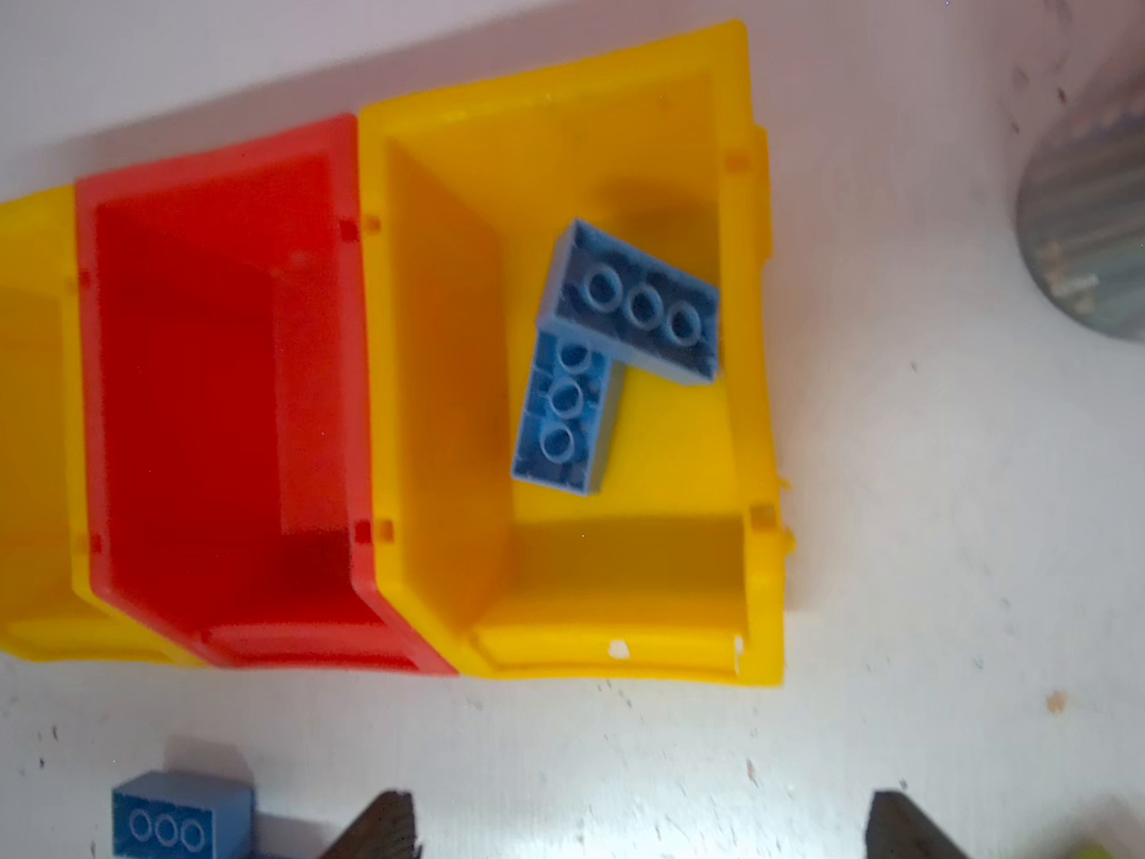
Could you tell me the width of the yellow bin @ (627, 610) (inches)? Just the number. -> 4.6
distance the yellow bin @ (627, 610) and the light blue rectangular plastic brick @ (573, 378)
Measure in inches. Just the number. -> 3.2
